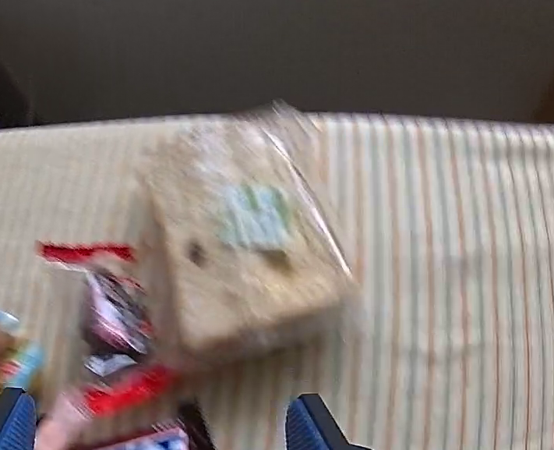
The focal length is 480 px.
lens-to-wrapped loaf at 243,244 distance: 21 cm.
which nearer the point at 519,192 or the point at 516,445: The point at 516,445.
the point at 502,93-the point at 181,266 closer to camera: The point at 181,266.
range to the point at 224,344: 21 cm.
